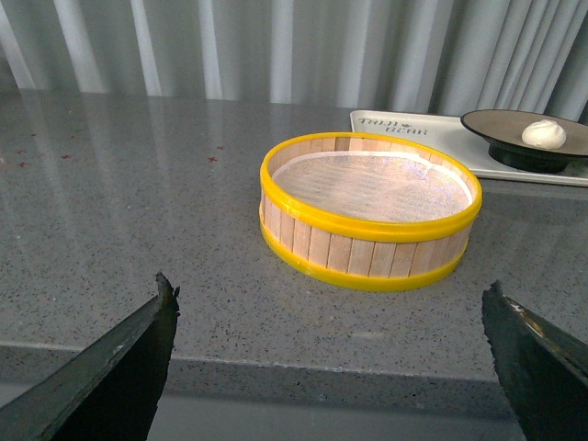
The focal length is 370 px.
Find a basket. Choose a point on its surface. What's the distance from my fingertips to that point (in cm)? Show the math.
Where the fingertips would meet: pixel (325, 303), depth ≈ 10.2 cm
Basket: pixel (345, 250), depth ≈ 29.6 cm
Ahead = object depth - fingertip depth = 29.6 - 10.2 = 19.4 cm
Right of the fingertips ≈ 3.3 cm
Down from the fingertips ≈ -0.2 cm
Distance = √(ahead² + right² + down²) = √(19.4² + 3.3² + (-0.2)²) = 19.7 cm
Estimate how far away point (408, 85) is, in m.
0.783
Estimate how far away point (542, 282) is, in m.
0.337
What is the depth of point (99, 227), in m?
0.377
